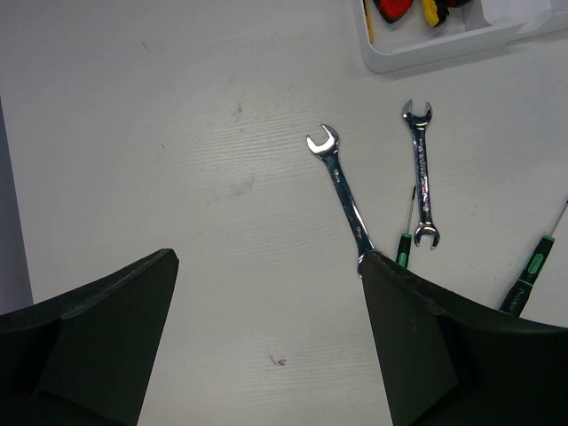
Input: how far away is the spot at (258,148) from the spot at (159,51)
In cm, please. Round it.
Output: about 16 centimeters
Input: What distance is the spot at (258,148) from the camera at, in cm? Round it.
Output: about 37 centimeters
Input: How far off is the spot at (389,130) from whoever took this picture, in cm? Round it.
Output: about 35 centimeters
